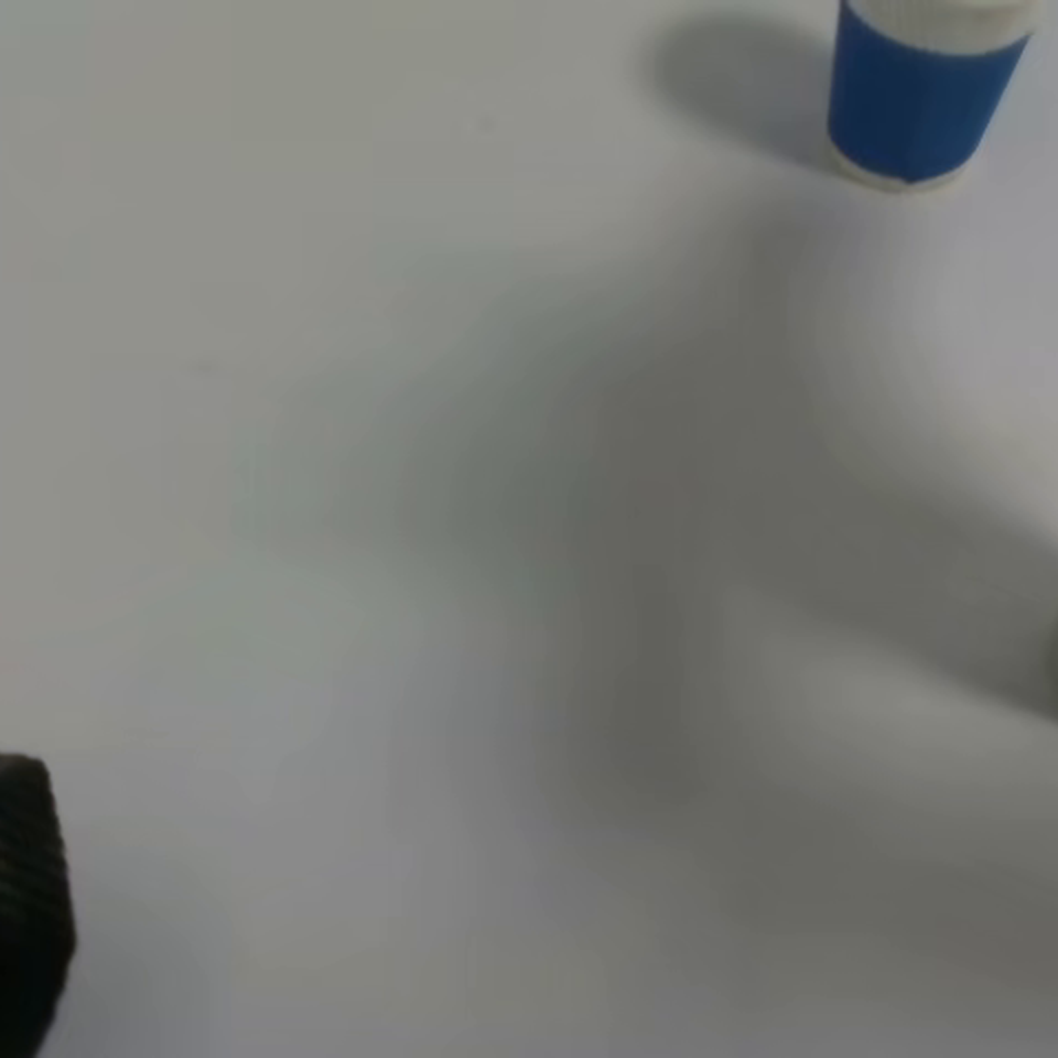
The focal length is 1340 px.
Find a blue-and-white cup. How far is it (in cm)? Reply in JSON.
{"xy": [922, 67], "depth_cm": 43.4}
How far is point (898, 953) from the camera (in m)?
0.316
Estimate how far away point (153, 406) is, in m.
0.429
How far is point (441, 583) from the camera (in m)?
0.384
